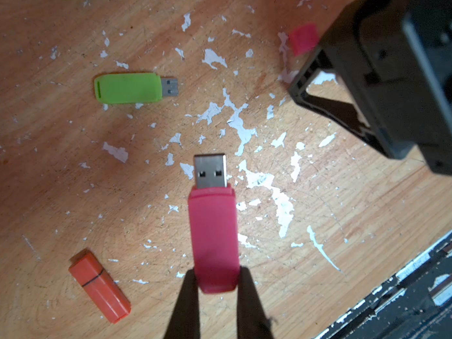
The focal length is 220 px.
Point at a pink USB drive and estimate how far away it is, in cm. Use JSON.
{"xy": [213, 196], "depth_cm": 8.0}
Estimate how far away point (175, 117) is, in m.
0.162
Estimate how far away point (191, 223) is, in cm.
8.1
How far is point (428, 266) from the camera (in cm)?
20.9
